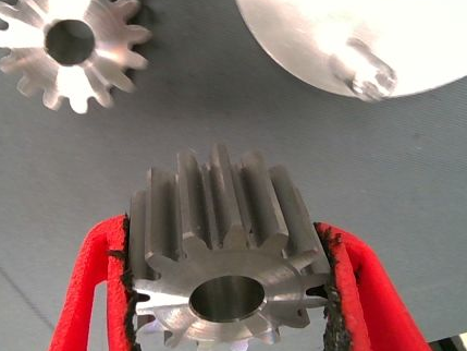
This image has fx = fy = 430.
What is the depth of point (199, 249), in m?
0.077
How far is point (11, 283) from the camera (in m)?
0.231
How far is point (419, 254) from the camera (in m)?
0.243
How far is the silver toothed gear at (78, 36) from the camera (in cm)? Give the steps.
Actual span ≈ 3.9 cm
Endpoints: (8, 28), (135, 44)
Apparent span = √((135 - 8)² + (44 - 28)²) = 128 px
Depth = focal length × actual span / apparent span = 430 × 3.9 / 128 = 13.1 cm
